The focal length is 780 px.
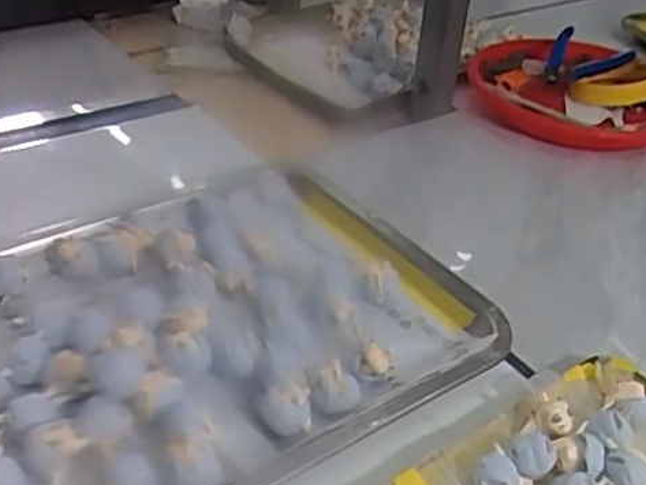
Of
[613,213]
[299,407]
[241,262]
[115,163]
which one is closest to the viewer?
[299,407]

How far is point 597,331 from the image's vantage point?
54.1 cm

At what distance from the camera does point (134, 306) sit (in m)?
0.490

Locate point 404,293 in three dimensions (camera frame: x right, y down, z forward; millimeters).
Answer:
(56, 35, 539)

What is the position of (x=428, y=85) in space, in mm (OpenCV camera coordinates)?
(105, -156, 788)

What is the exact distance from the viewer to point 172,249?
0.548 m

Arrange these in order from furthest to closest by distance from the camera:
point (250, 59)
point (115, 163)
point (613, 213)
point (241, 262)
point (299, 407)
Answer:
point (250, 59)
point (115, 163)
point (613, 213)
point (241, 262)
point (299, 407)

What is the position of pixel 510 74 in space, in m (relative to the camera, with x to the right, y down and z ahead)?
(0.202, -0.182, 0.857)

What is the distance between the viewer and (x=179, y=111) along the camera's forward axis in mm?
758

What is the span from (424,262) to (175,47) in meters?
0.535

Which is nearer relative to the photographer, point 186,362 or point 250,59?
point 186,362

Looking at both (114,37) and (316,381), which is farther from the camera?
(114,37)

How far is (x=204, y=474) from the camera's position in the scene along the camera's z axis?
39.0 centimetres

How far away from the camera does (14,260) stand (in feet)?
1.691

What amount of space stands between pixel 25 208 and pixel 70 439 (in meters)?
0.366

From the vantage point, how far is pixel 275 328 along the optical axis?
48.6 centimetres

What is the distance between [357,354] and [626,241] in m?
0.284

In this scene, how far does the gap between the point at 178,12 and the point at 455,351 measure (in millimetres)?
636

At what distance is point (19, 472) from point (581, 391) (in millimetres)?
320

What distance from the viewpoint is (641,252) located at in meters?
0.626

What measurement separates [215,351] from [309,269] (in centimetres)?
10.7

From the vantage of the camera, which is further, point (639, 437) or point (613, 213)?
point (613, 213)

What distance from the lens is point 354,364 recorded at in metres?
0.469
